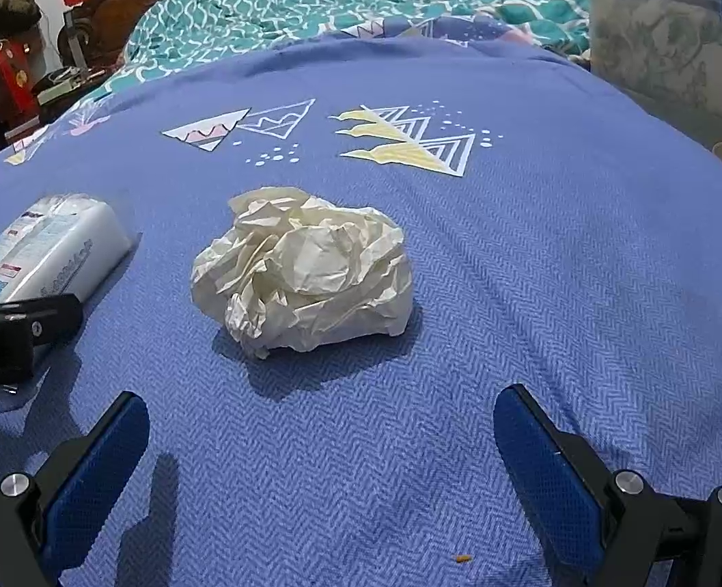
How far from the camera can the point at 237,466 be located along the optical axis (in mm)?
110

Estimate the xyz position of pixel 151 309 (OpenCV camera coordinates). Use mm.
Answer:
(-87, 7, 161)

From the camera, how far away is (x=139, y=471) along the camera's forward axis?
10.7 centimetres

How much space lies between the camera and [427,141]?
26.1 cm

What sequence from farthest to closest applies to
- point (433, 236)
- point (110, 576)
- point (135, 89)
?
point (135, 89)
point (433, 236)
point (110, 576)

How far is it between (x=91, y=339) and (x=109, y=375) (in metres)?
0.026

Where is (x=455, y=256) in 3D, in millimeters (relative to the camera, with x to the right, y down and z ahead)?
(39, -15, 171)

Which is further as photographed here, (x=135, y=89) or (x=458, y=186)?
(x=135, y=89)

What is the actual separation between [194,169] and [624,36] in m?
0.591

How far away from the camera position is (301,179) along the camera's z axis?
23.3 cm

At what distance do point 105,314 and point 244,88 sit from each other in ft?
1.240

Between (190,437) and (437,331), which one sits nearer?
(190,437)

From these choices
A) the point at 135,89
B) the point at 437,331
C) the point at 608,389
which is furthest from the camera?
the point at 135,89

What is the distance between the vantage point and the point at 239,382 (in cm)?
13.3

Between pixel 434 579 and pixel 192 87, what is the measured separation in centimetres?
58.8

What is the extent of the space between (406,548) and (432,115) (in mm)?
293

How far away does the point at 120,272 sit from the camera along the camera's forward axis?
7.21 inches

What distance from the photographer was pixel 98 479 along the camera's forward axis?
70 mm

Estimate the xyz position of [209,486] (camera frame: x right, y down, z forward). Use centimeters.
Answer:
(-4.2, 5.5, 10.5)

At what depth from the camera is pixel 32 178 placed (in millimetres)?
320

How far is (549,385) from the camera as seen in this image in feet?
0.398

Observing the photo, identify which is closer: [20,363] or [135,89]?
[20,363]

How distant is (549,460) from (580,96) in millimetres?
372
